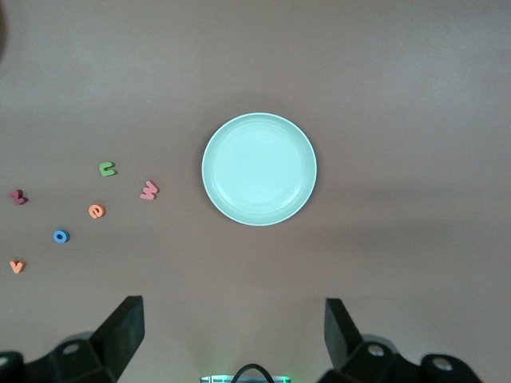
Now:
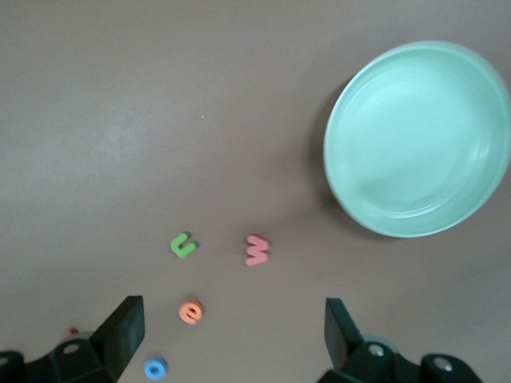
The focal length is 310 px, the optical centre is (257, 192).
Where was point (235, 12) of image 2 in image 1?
[189, 50]
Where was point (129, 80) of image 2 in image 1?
[113, 60]
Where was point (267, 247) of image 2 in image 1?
[156, 192]
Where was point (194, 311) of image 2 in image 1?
[98, 211]
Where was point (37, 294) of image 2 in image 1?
[6, 160]
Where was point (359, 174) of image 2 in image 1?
[225, 173]
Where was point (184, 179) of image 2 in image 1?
[122, 131]
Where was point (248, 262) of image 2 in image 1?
[141, 196]
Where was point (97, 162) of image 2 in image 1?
[75, 98]
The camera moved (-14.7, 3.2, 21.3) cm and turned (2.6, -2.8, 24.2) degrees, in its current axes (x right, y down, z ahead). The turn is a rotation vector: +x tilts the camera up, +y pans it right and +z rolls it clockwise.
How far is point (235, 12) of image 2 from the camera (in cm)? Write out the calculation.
In image 1: (189, 50)
Lens distortion: small
Corrected for the turn = (189, 50) rotated by (-2.6, 2.8, -24.2) degrees = (158, 104)
Parallax in y = 104 - 12 = 92 px
Pixels from centre = 104 - 192 = -88 px
Depth = (focal length * move down - pixels from centre * move ahead) / parallax = (310 * 3.2 - (-88) * 21.3) / 92 = (992 - (-1874.4)) / 92 = 2866.4 / 92 = 31.2 cm
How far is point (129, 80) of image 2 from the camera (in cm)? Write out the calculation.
In image 1: (113, 60)
Lens distortion: small
Corrected for the turn = (113, 60) rotated by (-2.6, 2.8, -24.2) degrees = (96, 143)
Parallax in y = 143 - 80 = 63 px
Pixels from centre = 143 - 192 = -49 px
Depth = (focal length * move down - pixels from centre * move ahead) / parallax = (310 * 3.2 - (-49) * 21.3) / 63 = (992 - (-1043.7)) / 63 = 2035.7 / 63 = 32.3 cm
